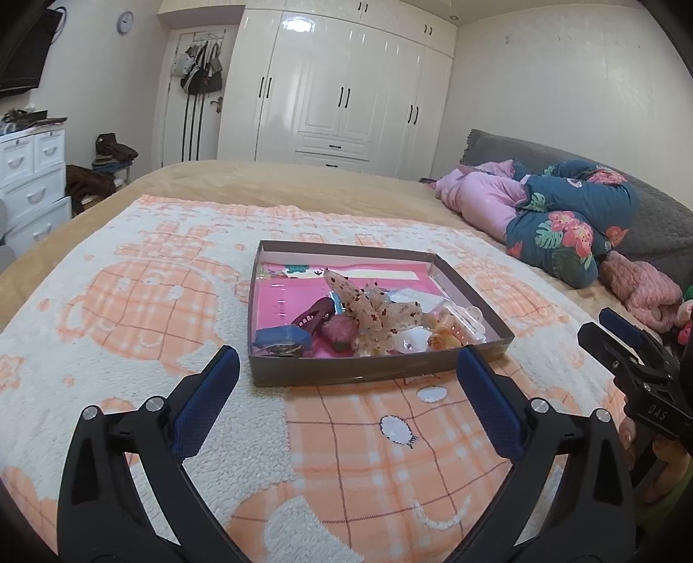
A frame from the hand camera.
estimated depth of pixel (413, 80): 2.29 m
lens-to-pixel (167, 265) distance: 0.33 m
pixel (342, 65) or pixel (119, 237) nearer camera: Pixel (119, 237)
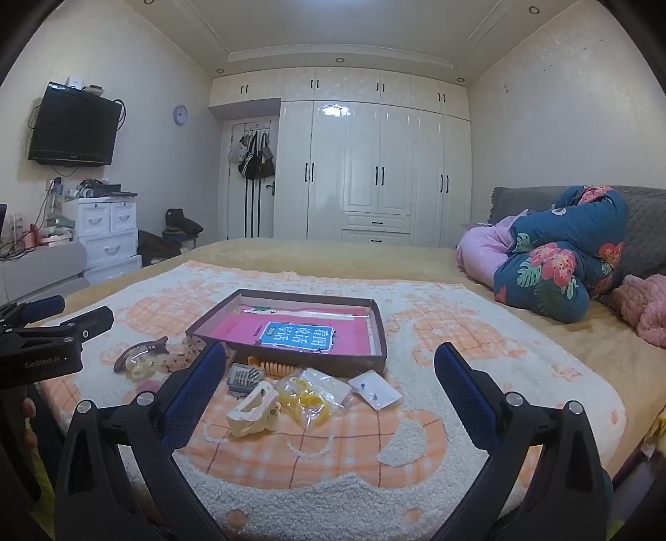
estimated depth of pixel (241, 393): 0.28 m
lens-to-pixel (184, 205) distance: 2.52 m
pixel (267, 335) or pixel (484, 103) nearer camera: Pixel (267, 335)
